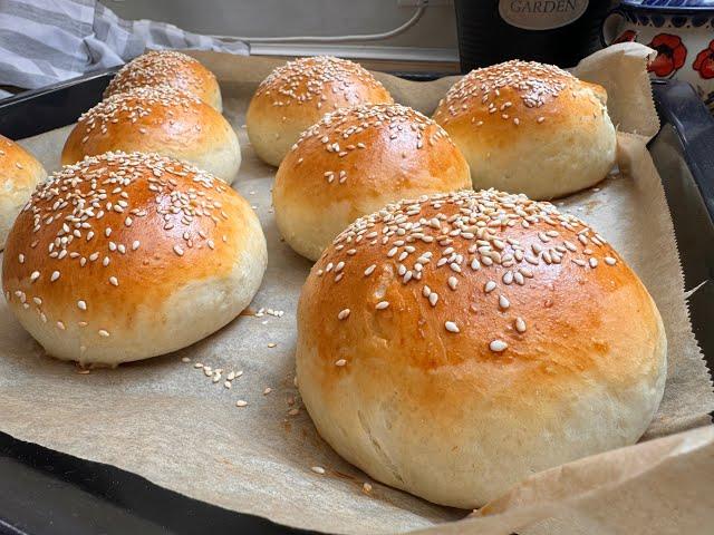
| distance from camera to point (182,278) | 0.356 metres |
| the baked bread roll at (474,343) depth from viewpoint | 0.282 metres |
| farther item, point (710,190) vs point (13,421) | point (710,190) |
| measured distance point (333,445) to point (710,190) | 0.174 metres |
